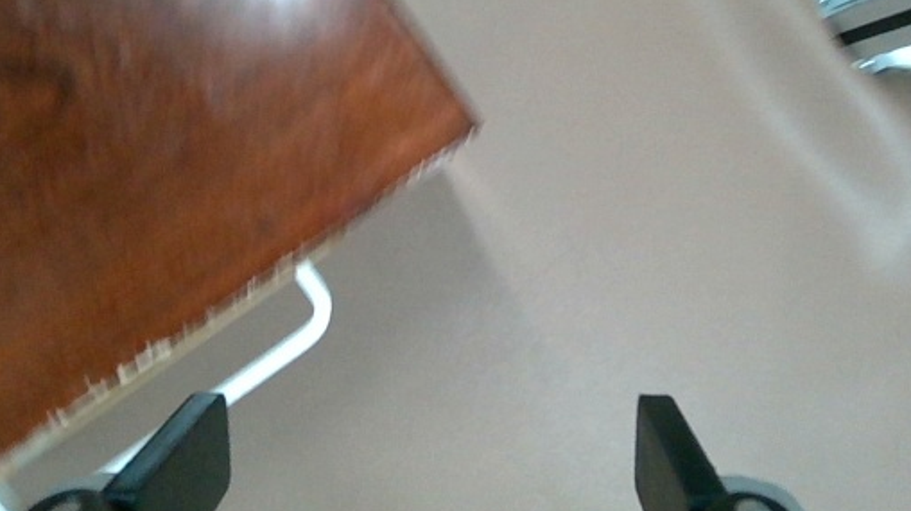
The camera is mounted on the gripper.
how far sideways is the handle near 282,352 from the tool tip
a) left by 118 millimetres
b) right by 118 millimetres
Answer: a) left by 118 millimetres
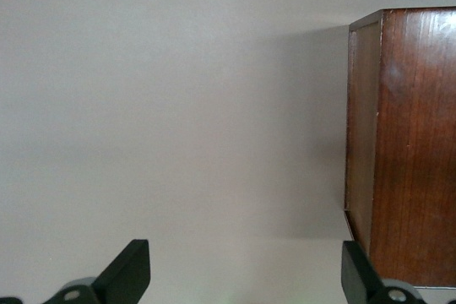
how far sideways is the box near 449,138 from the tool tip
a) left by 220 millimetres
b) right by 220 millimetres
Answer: b) right by 220 millimetres
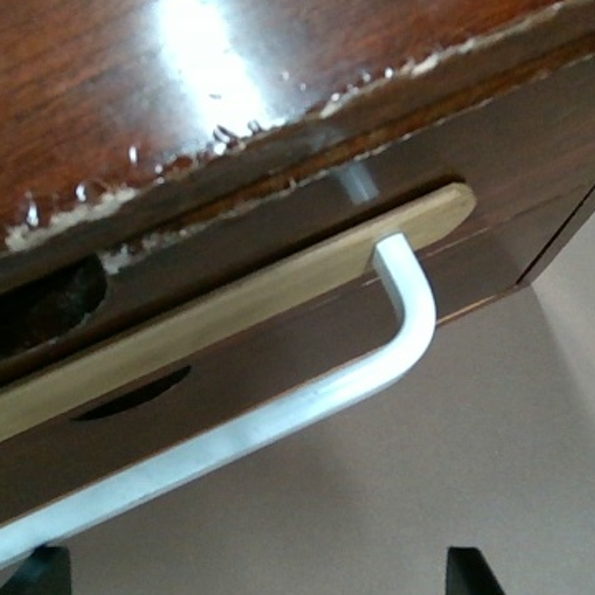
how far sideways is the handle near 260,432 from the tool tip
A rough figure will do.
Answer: Right by 2 millimetres
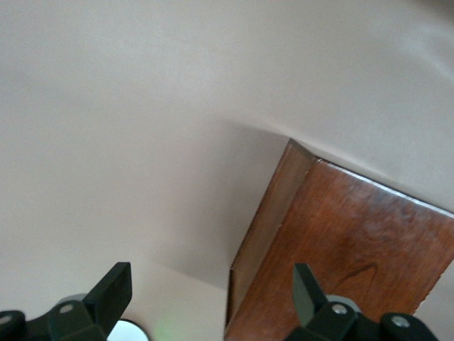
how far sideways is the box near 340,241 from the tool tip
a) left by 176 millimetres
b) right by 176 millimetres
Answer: b) right by 176 millimetres
